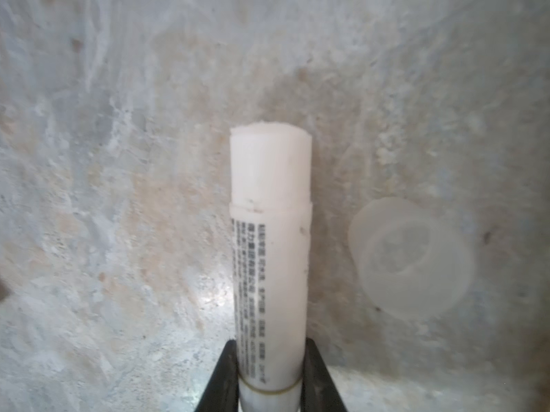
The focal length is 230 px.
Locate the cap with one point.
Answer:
(410, 256)

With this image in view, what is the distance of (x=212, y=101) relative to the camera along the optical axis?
0.084 m

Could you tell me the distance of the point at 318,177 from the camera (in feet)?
0.266

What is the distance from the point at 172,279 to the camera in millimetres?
102

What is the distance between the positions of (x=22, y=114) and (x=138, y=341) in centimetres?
11.3

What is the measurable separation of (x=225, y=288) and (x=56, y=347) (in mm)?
127

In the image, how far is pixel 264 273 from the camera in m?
0.063

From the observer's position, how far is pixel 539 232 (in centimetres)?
7.2

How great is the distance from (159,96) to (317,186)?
0.218 feet

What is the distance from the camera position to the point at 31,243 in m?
0.116

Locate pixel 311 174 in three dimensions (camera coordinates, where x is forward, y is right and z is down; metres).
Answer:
(0.081, 0.012, -0.010)

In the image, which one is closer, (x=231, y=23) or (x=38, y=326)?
(x=231, y=23)

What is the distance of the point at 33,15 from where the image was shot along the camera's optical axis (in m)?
0.091

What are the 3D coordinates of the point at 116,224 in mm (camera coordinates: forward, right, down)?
(103, -73, 8)

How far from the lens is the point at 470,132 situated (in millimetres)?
71

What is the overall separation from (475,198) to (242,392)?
0.093 metres

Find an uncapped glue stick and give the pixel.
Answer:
(271,250)

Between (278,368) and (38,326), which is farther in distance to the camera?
(38,326)
